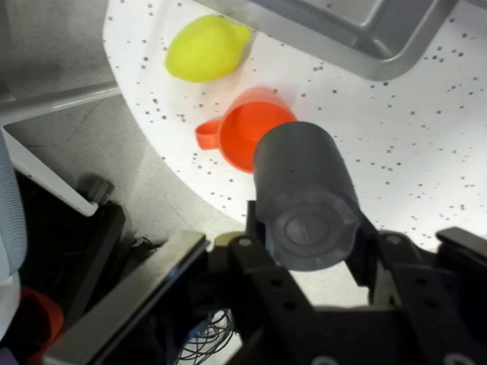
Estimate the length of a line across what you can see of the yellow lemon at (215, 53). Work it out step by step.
Real size ≈ 4.4 cm
Endpoints: (175, 36), (239, 64)
Size in the image = √((239 - 175)² + (64 - 36)²) = 70 px
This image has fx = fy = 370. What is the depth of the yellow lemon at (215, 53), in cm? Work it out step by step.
Depth = focal length · real size / size in the image = 370 · 4.4 / 70 = 23.3 cm
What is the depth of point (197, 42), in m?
0.23
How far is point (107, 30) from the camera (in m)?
0.26
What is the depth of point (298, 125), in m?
0.19
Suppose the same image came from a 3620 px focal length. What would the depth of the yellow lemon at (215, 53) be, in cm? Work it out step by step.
Depth = focal length · real size / size in the image = 3620 · 4.4 / 70 = 227.5 cm
